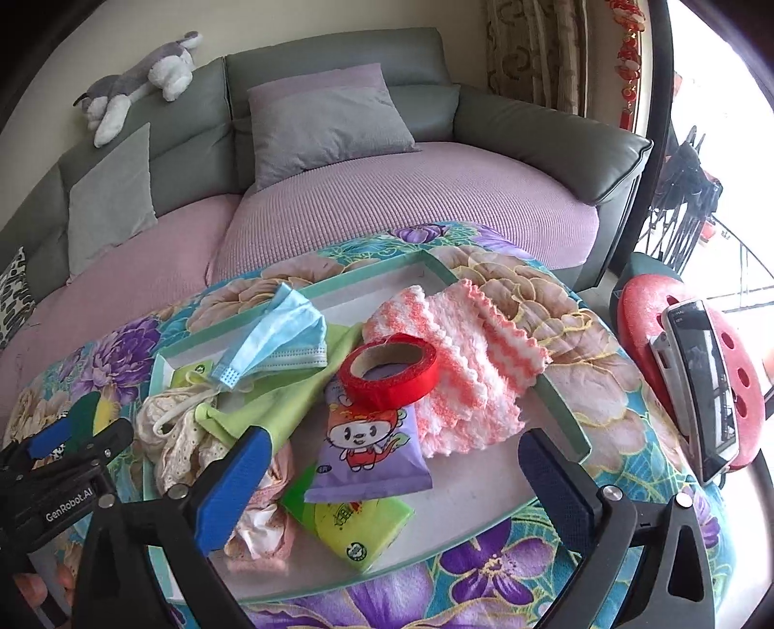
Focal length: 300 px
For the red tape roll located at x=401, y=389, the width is 53 millimetres.
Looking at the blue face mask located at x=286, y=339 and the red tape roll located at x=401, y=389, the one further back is the blue face mask.
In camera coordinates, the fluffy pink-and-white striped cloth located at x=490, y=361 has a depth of 191 millimetres.
